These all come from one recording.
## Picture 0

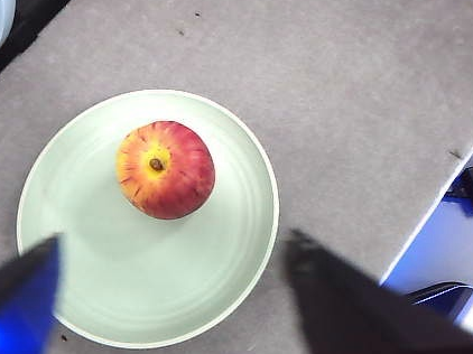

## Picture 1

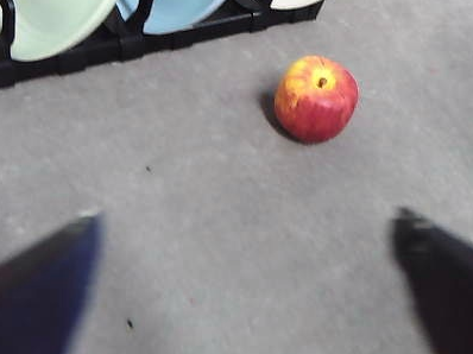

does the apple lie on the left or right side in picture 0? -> Left
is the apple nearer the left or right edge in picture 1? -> Right
